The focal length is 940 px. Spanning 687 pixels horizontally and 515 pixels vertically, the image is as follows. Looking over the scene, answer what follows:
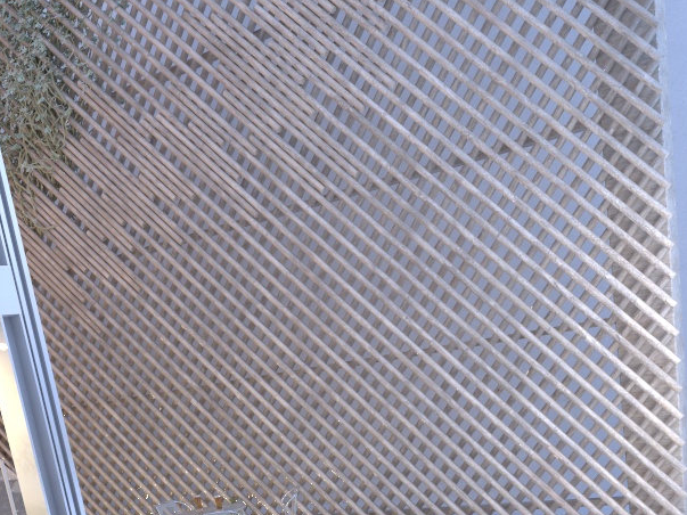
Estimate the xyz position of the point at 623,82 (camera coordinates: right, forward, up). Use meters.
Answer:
(1.12, 4.25, 0.64)

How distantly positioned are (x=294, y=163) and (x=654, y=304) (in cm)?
188

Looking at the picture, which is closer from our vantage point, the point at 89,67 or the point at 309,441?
the point at 309,441

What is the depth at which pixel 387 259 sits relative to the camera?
4.75 metres

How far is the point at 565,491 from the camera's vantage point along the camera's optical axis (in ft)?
14.0

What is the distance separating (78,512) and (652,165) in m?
2.66

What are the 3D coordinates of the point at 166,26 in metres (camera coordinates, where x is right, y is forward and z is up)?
(-0.87, 5.50, 1.05)

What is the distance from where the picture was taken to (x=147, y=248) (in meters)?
5.75

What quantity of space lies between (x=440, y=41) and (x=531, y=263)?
1.02 metres

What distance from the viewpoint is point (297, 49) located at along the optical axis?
5.05 meters

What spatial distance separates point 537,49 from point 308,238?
1377 millimetres

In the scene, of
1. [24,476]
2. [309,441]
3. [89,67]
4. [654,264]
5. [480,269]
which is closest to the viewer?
[24,476]

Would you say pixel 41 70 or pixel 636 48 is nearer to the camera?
pixel 636 48

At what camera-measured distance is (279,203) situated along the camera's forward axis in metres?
5.11

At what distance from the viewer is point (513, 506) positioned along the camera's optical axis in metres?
4.40

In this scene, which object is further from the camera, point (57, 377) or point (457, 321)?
point (57, 377)

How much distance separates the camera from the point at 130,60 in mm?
5627

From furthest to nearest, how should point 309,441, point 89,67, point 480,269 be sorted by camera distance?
point 89,67 > point 309,441 > point 480,269

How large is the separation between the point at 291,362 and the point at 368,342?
0.49 meters

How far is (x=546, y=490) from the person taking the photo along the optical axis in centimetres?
425

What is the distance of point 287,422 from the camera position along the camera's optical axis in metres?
5.08

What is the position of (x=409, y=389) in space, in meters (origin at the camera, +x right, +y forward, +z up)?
(0.32, 4.67, -0.60)

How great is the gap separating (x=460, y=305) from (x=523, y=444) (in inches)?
28.0
